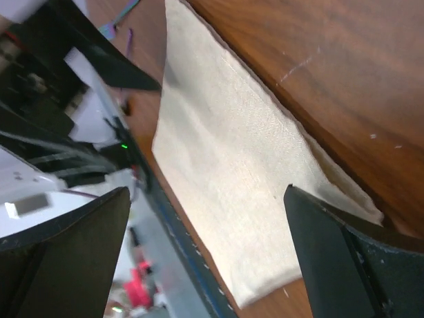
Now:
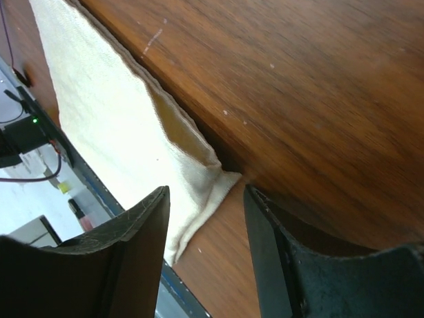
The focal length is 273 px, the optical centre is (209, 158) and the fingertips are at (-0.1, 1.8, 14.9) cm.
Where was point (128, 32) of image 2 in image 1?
[267, 63]
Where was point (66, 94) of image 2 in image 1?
[171, 120]
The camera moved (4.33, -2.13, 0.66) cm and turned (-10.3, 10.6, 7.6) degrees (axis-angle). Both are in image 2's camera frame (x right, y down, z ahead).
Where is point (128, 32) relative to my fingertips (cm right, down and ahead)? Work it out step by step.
Same point in image 1: (267, 63)
Lens distortion: small
Corrected for the turn = (267, 63) rotated by (10.3, -10.6, -7.6) degrees = (201, 2)
Shift in x = 201 - 128 = 73 px
Pixels from centre = 201 - 209 = -8 px
Depth = (focal length * move right - pixels from centre * move ahead) / shift = (273 * 4.33 - (-8) * 0.66) / 73 = (1182.09 - (-5.28)) / 73 = 1187.37 / 73 = 16.3 cm
Right of the camera = (x - centre x) * depth / focal length = (128 - 209) * 16.3 / 273 = -4.8 cm
Down from the camera = (y - centre y) * depth / focal length = (32 - 158) * 16.3 / 273 = -7.5 cm
Offset = (right, down, depth) - fingertips = (-4.8, -7.5, 16.3) - (-0.1, 1.8, 14.9) = (-4.7, -9.3, 1.4) cm
Is that point where the fingertips would close? no
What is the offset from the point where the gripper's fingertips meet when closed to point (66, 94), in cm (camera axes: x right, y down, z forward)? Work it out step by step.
Same point in image 1: (171, 120)
Lens distortion: small
Corrected for the turn = (171, 120) rotated by (10.3, -10.6, -7.6) degrees = (106, 75)
Shift in x = 106 - 66 = 40 px
Pixels from centre = 106 - 209 = -103 px
Depth = (focal length * move right - pixels from centre * move ahead) / shift = (273 * 4.33 - (-103) * 0.66) / 40 = (1182.09 - (-67.98)) / 40 = 1250.07 / 40 = 31.3 cm
Right of the camera ~ -16.6 cm
Down from the camera ~ -7.4 cm
Offset = (right, down, depth) - fingertips = (-16.6, -7.4, 31.3) - (-0.1, 1.8, 14.9) = (-16.5, -9.2, 16.4) cm
Is that point where the fingertips would close? no
